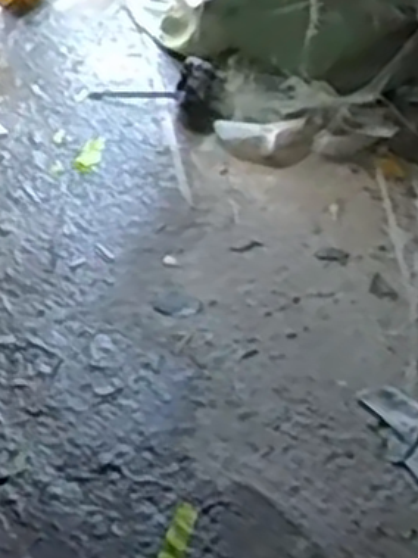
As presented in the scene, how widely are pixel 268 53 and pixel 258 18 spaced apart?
55 mm

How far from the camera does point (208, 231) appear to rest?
4.724 ft

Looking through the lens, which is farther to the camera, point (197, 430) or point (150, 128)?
point (150, 128)

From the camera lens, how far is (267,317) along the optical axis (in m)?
1.329

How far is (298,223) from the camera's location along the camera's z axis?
1461 mm

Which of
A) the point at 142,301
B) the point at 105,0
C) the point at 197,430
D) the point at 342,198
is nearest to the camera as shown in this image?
the point at 197,430

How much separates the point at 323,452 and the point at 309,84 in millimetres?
627

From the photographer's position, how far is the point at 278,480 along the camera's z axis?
115.9 centimetres

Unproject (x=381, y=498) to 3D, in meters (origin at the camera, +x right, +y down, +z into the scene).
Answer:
(0.188, 0.239, 1.134)

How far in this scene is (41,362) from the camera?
50.24 inches

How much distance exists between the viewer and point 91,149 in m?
1.581

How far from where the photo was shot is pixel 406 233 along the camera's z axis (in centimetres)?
142.7

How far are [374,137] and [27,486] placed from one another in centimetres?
73.0

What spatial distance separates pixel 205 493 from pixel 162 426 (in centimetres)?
10.2

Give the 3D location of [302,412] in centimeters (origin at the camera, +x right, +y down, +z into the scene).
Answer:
(10.9, 15.7, 121.5)

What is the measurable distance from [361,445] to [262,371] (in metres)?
0.153

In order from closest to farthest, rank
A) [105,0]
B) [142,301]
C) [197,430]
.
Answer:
[197,430] → [142,301] → [105,0]

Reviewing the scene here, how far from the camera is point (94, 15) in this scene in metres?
1.834

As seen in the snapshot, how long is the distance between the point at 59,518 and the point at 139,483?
0.096 metres

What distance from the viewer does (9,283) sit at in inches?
54.05

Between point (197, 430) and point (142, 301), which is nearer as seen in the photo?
point (197, 430)

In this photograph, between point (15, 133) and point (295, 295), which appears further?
point (15, 133)

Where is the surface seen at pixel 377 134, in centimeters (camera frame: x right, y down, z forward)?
(24.4, -20.9, 152.4)
